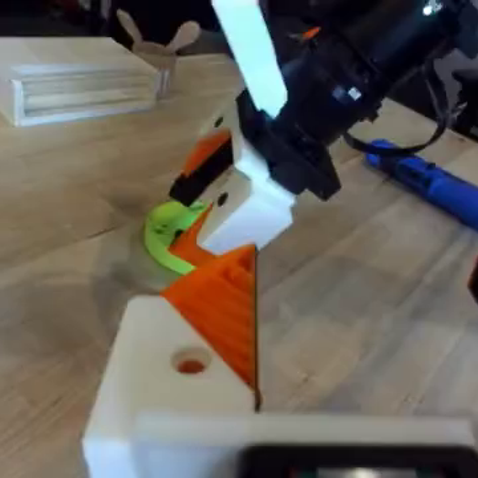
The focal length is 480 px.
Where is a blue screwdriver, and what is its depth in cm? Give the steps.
Position in the image: (448, 191)
Endpoints: (437, 207), (453, 176)
Size in the image = √((453 − 437)² + (207 − 176)²) = 35 px
Actual size ≈ 4.3 cm
Depth = focal length × actual size / size in the image = 480 × 4.3 / 35 = 59.0 cm
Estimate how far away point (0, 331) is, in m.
0.321
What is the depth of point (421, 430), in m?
0.086
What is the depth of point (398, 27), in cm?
27.3
